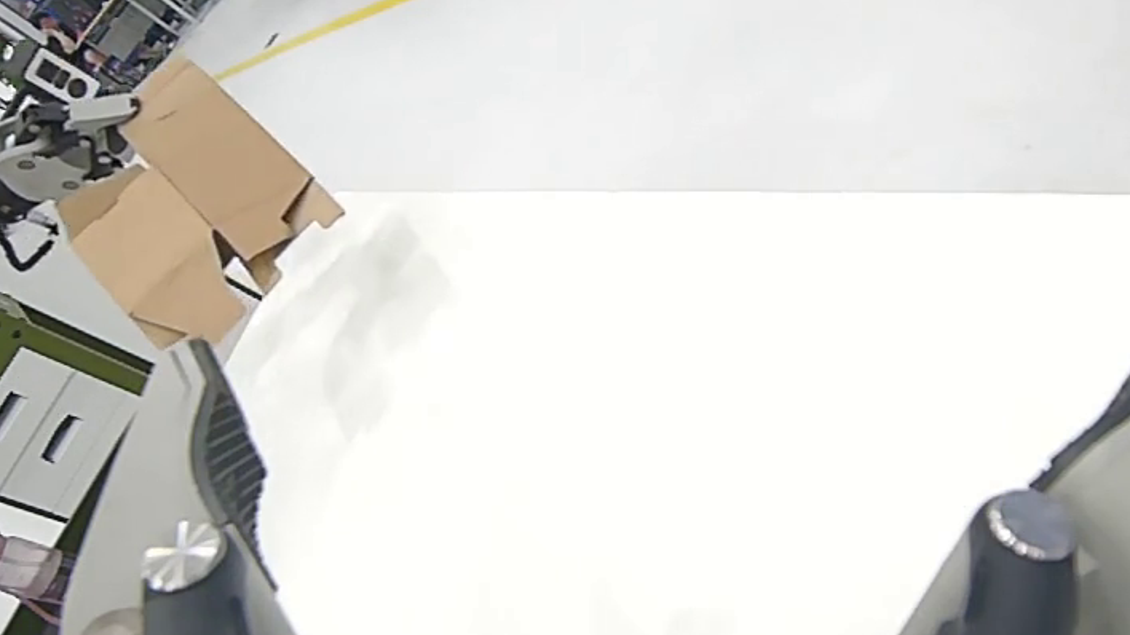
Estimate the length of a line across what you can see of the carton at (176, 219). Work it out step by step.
True size ≈ 16.2 cm
Edge pixels: (108, 290), (264, 128)
Size in the image = √((264 − 108)² + (290 − 128)²) = 225 px
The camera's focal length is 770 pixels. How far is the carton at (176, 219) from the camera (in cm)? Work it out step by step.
Distance = focal length × true size / size in the image = 770 × 16.2 / 225 = 55.4 cm
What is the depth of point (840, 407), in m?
0.338
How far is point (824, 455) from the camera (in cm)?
33.2
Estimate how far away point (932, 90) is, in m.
1.225
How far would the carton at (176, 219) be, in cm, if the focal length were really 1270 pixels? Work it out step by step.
Distance = focal length × true size / size in the image = 1270 × 16.2 / 225 = 91.4 cm
